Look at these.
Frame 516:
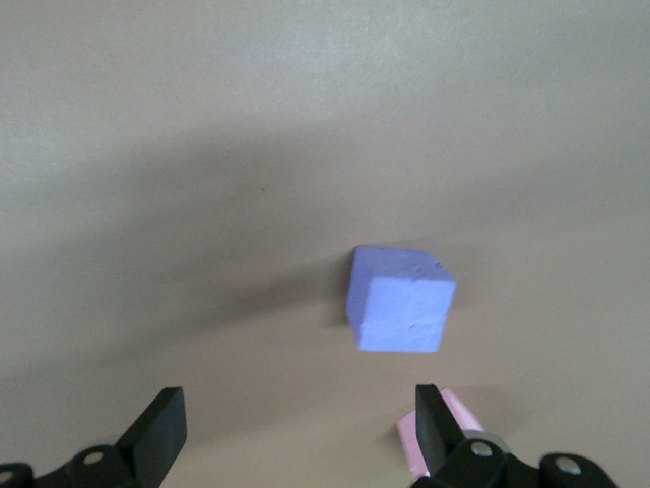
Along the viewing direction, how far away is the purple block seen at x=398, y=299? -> About 27 cm from the camera.
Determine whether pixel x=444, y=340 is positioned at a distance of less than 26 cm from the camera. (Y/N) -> N.
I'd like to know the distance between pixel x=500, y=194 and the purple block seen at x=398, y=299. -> Around 12 cm, point to point.
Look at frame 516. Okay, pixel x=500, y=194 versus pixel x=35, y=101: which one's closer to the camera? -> It's pixel x=35, y=101.
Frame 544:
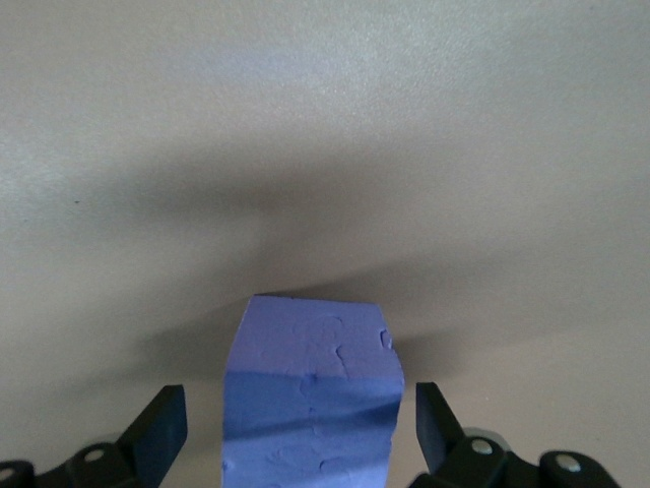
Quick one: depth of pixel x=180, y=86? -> It's about 15 cm away.
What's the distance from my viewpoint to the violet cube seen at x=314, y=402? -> 13 cm.
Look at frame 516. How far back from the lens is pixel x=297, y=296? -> It's roughly 32 cm from the lens.
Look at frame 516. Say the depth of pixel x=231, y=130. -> Maybe 27 cm.
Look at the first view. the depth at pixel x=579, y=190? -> 31 cm or so.
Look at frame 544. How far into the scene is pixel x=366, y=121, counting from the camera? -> Roughly 16 cm from the viewpoint.
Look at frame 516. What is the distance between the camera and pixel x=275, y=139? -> 28 cm, roughly.
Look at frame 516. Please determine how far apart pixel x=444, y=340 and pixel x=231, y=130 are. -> Just about 25 cm.
